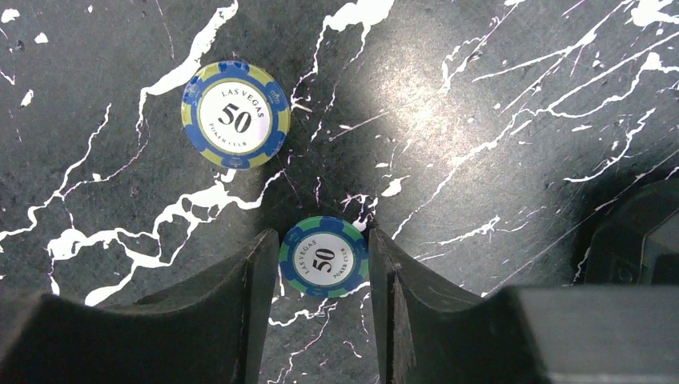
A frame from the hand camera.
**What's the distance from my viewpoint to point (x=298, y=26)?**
12.4 cm

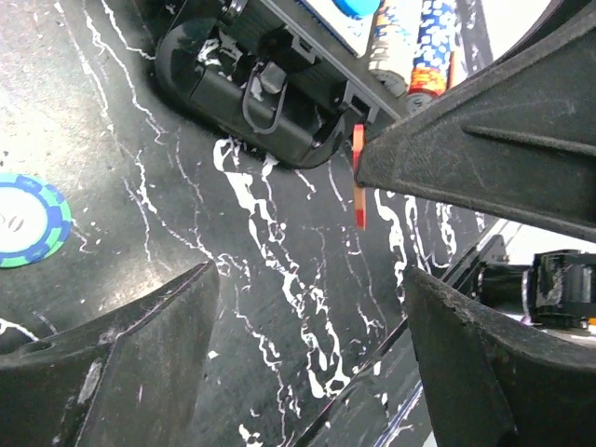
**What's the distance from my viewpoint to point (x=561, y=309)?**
40.4 cm

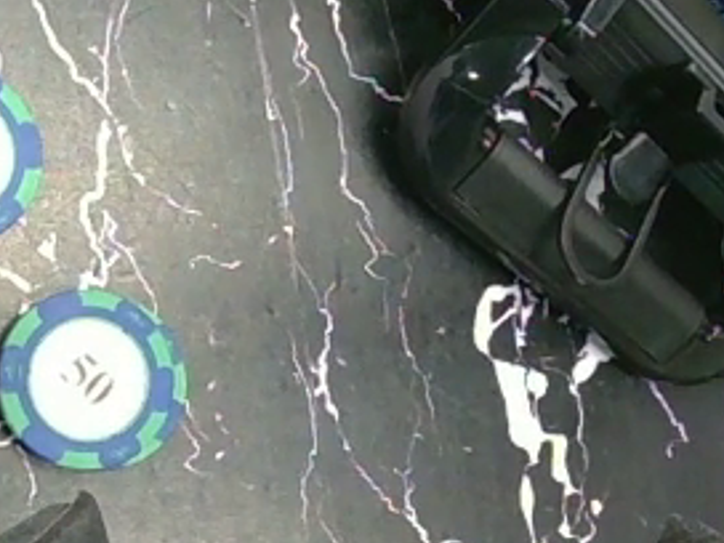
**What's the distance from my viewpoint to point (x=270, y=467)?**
28.3 cm

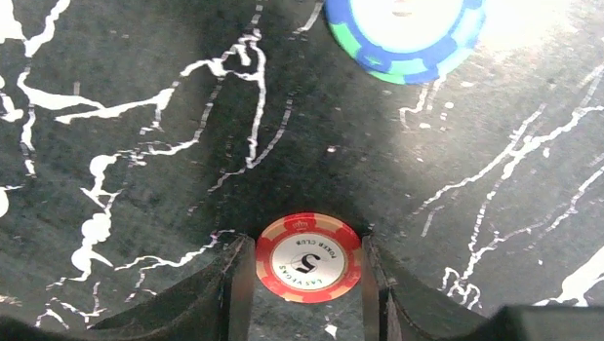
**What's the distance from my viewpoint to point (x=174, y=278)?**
16.1 cm

